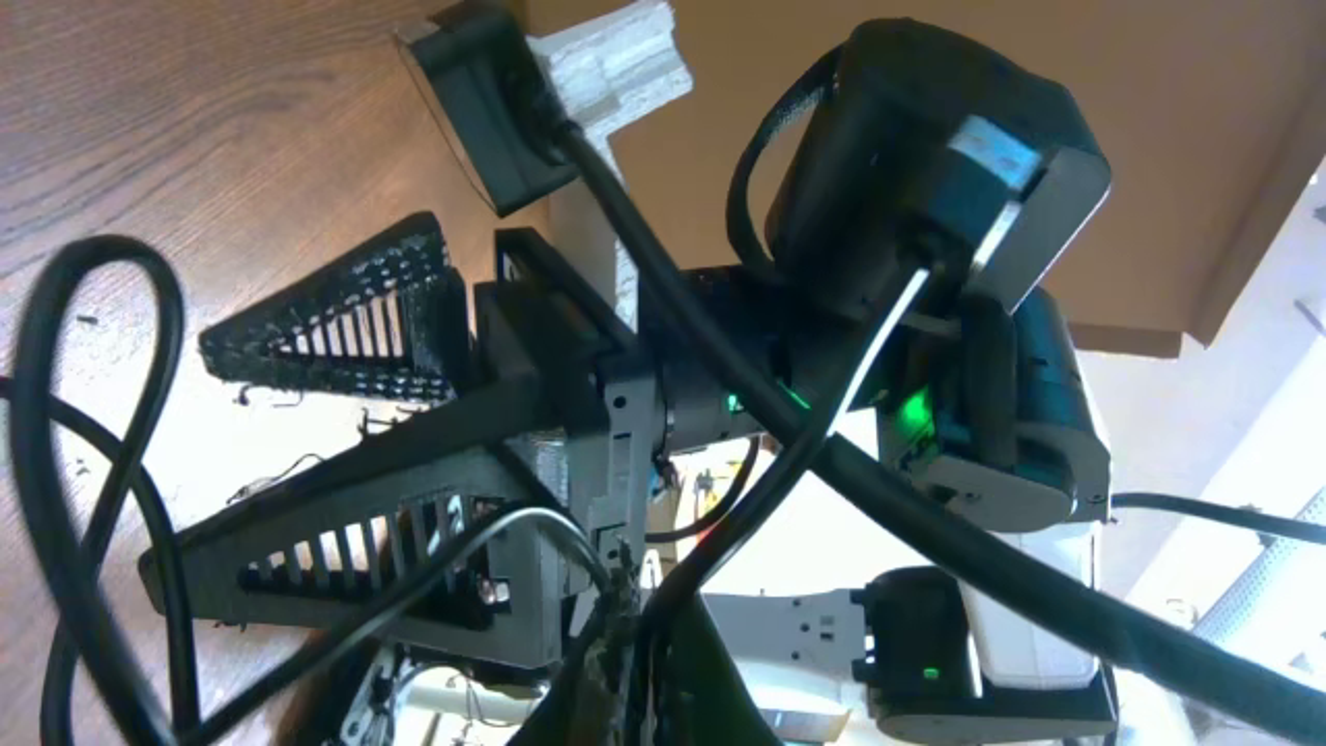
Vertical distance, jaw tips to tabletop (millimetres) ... 276
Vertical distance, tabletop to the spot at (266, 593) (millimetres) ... 196
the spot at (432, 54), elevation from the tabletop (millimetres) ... 220
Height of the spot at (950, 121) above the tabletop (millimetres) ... 324
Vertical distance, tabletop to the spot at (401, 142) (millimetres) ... 0
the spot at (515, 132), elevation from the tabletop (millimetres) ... 232
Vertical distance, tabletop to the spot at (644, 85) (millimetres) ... 258
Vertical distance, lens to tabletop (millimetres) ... 291
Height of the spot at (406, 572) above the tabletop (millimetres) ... 217
